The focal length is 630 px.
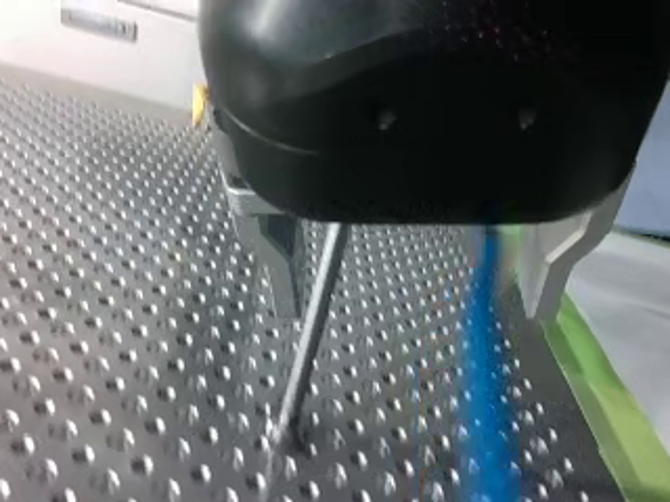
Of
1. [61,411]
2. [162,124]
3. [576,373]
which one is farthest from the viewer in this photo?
[162,124]

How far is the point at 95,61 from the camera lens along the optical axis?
3.547 feet

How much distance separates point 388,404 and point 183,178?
0.266 m

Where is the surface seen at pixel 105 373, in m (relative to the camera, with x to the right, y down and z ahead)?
(-0.094, 0.050, 0.265)

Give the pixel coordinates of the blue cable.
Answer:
(486, 354)

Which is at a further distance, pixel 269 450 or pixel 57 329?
pixel 57 329

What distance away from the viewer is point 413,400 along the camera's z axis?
0.997ft

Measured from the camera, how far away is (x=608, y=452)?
0.303 metres

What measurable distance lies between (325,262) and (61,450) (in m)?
0.112

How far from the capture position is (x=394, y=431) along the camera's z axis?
0.914ft

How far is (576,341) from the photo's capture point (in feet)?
1.326

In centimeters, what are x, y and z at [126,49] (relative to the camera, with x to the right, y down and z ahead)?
(-33.9, -32.9, 107.3)

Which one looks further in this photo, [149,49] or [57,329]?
[149,49]

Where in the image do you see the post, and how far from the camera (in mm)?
[321, 314], 236 mm

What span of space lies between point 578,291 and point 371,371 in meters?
0.255

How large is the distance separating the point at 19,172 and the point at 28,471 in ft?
0.863

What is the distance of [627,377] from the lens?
38.3 cm

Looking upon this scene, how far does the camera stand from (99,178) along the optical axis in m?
0.444

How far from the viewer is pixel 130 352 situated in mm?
282
